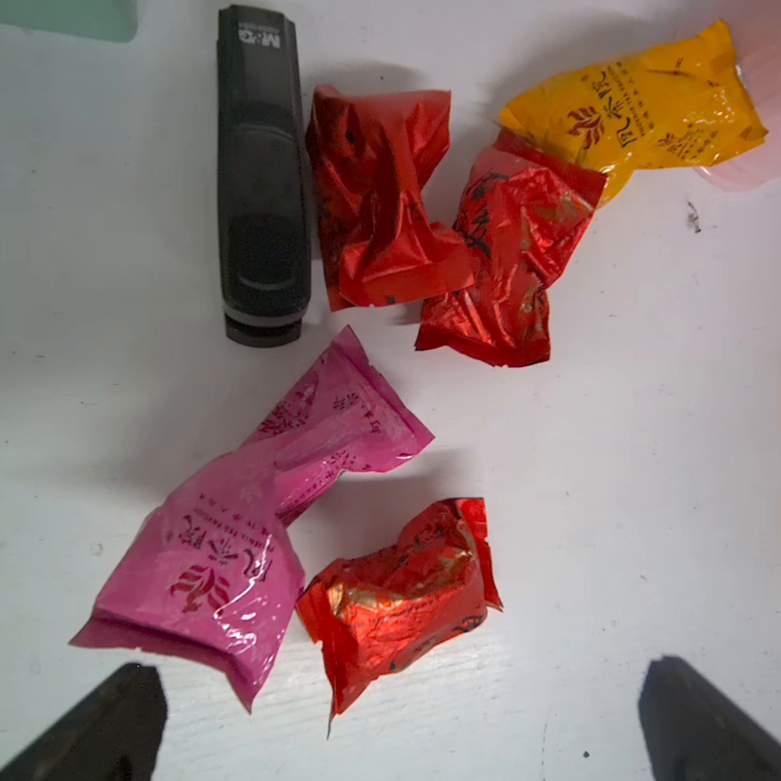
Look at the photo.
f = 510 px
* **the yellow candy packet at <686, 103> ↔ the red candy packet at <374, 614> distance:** 8.7 inches
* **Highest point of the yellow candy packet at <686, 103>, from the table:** 1.9 inches
